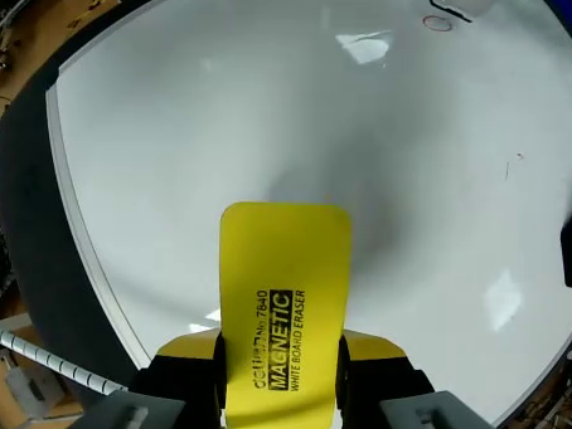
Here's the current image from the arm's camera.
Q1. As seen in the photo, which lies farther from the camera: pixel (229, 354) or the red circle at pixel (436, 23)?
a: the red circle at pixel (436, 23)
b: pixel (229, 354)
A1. a

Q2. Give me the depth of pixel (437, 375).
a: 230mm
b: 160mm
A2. b

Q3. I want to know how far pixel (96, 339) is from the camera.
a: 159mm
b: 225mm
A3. a

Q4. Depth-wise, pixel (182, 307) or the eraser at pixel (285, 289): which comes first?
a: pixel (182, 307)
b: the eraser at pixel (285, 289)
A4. b

